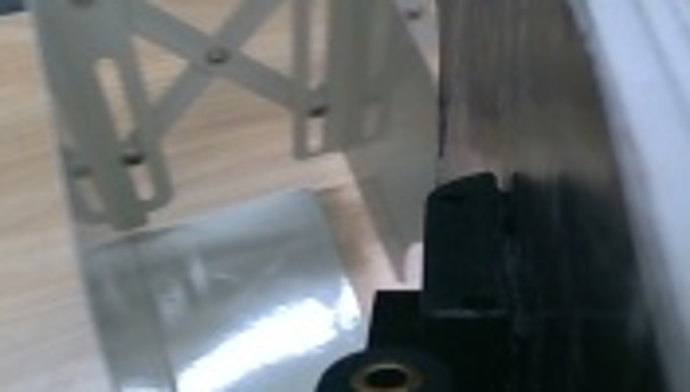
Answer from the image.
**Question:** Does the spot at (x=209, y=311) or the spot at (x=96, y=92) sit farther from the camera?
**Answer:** That would be the spot at (x=209, y=311).

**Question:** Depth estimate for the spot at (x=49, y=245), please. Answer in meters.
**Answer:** 0.396 metres from the camera.

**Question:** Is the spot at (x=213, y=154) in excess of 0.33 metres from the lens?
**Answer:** yes

